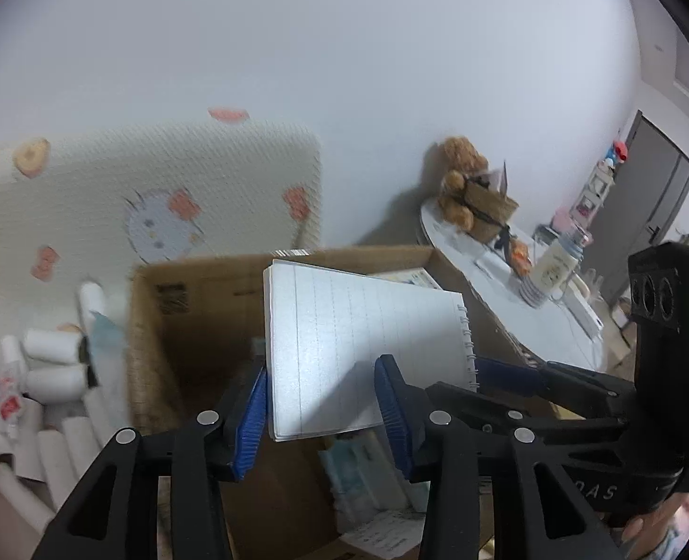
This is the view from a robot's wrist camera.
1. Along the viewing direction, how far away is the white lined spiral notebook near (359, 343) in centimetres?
12.9 centimetres
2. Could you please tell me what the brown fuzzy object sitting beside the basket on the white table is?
A teddy bear.
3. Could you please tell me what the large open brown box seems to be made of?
It seems to be made of cardboard.
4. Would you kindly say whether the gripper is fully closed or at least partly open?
At least partly open.
